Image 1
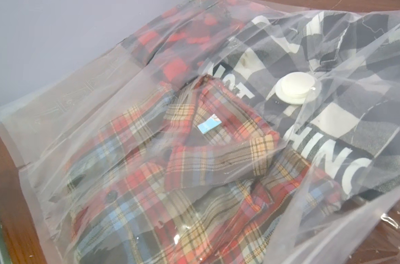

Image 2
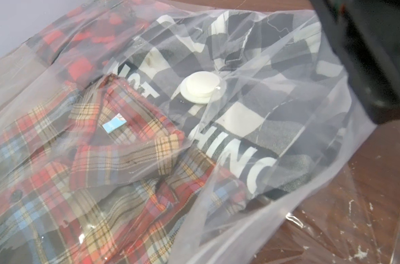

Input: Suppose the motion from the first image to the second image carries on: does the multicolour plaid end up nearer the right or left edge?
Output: Left
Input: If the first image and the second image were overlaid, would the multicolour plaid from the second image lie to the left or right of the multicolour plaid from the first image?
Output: Left
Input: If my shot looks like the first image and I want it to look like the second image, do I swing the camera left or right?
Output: Right
